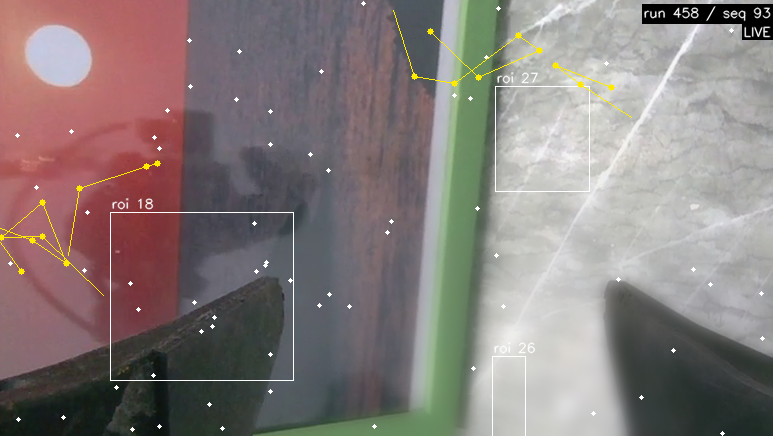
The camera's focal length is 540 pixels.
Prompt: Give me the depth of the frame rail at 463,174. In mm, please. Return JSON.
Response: {"value_mm": 333}

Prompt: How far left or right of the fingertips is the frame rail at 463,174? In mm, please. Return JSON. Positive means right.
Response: {"right_mm": 5}

